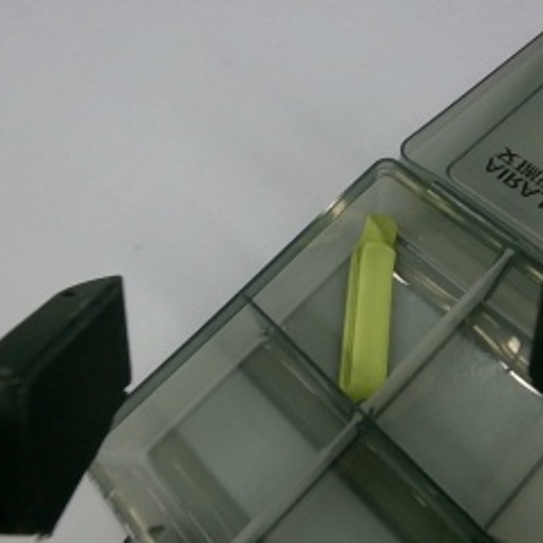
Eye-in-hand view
<question>What's the physical length of the thin lime-green plastic strip located at column 365, row 363? Report lengths in cm. Round it. Return JSON.</question>
<answer>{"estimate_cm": 7}</answer>
<question>With the gripper opened to 3 centimeters, will the thin lime-green plastic strip located at column 365, row 363 fit between the fingers? Return JSON.</question>
<answer>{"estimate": true}</answer>
